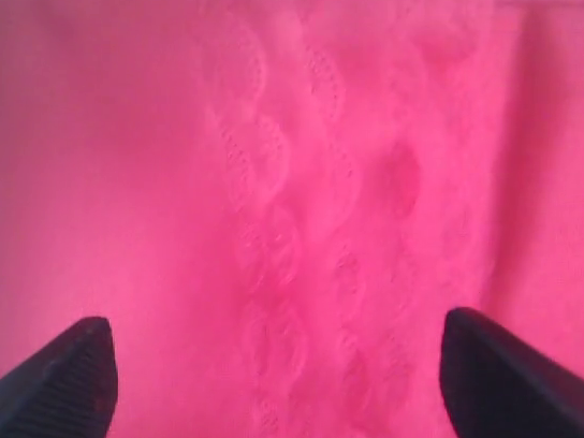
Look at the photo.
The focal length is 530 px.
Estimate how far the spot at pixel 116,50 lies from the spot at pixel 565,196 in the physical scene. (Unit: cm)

19.2 cm.

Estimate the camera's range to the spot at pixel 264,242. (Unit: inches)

8.8 in.

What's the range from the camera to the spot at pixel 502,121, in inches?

7.6 in.

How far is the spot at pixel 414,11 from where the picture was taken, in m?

0.199 m.

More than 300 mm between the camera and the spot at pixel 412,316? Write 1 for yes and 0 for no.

0

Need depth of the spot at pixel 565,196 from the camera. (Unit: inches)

7.5 in.

